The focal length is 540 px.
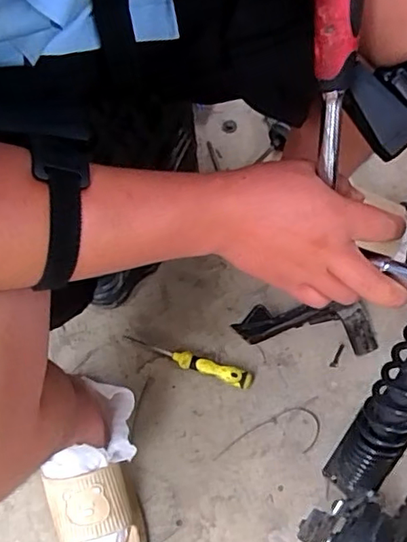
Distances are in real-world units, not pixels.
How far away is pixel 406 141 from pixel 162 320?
56.1 centimetres

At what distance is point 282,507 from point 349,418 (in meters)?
0.170

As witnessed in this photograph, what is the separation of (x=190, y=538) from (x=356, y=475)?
34.1 cm

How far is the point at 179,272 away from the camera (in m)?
0.924

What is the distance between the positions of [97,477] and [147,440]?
0.123 m

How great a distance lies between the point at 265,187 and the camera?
1.290ft

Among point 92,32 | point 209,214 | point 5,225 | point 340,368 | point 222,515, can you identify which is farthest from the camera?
point 340,368

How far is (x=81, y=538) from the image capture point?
71.5 cm

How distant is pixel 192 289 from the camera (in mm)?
913

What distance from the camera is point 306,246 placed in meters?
0.393

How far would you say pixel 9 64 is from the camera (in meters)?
0.416

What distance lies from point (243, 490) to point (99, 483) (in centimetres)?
22.1

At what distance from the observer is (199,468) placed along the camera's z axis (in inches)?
31.78

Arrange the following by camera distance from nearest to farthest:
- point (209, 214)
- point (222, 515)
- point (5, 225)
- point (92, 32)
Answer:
1. point (5, 225)
2. point (209, 214)
3. point (92, 32)
4. point (222, 515)

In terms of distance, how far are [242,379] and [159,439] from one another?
0.159 metres

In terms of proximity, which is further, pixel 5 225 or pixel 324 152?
pixel 324 152

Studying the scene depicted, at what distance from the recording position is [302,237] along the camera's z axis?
391mm

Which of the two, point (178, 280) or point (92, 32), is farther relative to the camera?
point (178, 280)

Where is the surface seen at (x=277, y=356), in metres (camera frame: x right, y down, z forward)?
(0.119, 0.139, 0.876)

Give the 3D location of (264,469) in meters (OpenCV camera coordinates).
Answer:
(0.092, 0.301, 0.805)

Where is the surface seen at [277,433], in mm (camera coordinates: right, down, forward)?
(114, 252, 825)

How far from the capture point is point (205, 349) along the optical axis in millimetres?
872
